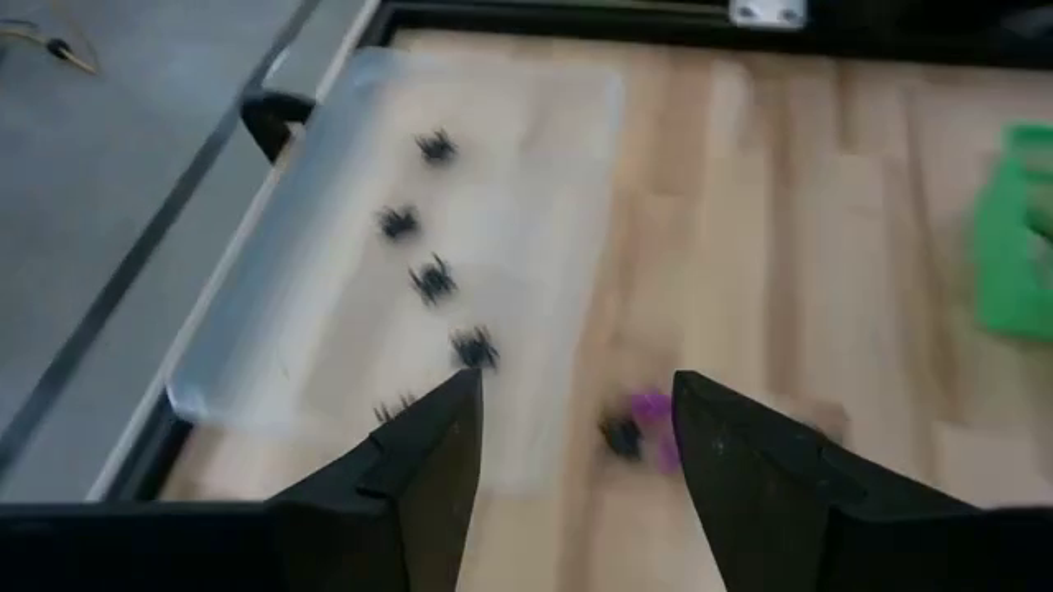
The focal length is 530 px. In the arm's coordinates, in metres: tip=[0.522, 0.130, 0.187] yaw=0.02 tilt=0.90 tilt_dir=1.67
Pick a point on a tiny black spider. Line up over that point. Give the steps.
Tiny black spider: pixel (433, 285)
Going straight down, the gripper lands at: (590, 529)
Error right in the picture ≈ -0.089 m
Error up in the picture ≈ 0.142 m
Picture right, in the arm's axes = (cos(yaw), sin(yaw)) = (cos(0.02), sin(0.02)) = (1.000, 0.020)
Picture up, in the arm's axes = (-sin(yaw), cos(yaw)) = (-0.020, 1.000)
Move = error right · picture right + error up · picture up = -0.089 · (1.000, 0.020) + 0.142 · (-0.020, 1.000) = (-0.092, 0.140) m
Target = tip + move = (0.522, 0.130) + (-0.092, 0.140) = (0.430, 0.270) m
Length of the move = √((-0.092)² + 0.140²) = 0.168 m
Lined up to begin with (within 0.02 m)? 0.168 ≥ 0.02, so no
